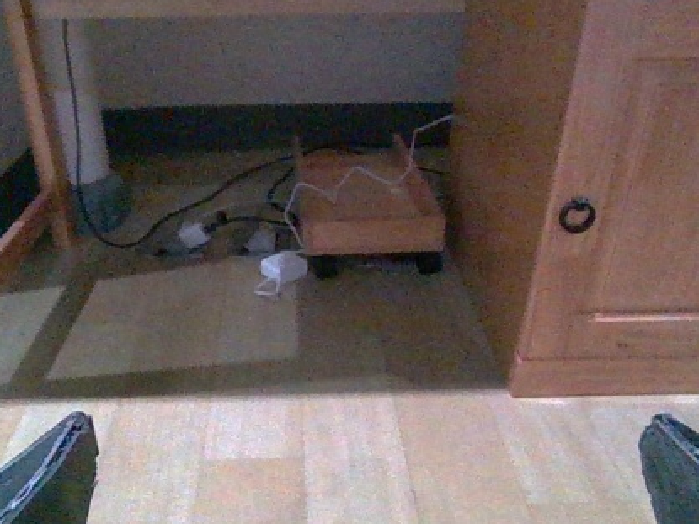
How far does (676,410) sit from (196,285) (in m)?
0.774

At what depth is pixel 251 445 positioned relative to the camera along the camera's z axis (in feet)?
2.768

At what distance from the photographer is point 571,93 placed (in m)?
0.743

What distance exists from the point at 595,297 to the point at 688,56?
304 millimetres

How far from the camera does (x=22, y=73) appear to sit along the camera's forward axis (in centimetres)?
109.6

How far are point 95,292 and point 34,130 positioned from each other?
12.04 inches

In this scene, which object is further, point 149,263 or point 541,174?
point 149,263

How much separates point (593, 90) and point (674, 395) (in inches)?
18.15

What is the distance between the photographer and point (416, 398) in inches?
36.74

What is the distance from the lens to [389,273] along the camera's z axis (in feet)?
4.067

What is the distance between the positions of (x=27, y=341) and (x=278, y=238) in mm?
525

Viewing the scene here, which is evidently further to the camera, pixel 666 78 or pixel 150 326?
pixel 150 326

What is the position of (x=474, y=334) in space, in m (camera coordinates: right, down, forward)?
(0.196, 0.116, 1.071)

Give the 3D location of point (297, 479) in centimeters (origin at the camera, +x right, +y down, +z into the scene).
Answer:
(-6.4, 26.3, 79.9)

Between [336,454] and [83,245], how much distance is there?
0.723m

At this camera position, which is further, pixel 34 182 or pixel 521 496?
pixel 34 182

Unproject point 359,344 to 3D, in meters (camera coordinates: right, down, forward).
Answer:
(0.015, 0.128, 1.039)

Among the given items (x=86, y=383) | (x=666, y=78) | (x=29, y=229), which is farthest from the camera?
(x=29, y=229)

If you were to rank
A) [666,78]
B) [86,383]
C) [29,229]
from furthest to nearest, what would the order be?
[29,229] → [86,383] → [666,78]

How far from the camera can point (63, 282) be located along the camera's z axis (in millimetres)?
1161

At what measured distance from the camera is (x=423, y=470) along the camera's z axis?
0.818m

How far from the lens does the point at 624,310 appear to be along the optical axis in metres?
0.896

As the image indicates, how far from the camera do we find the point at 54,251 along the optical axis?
1.256m
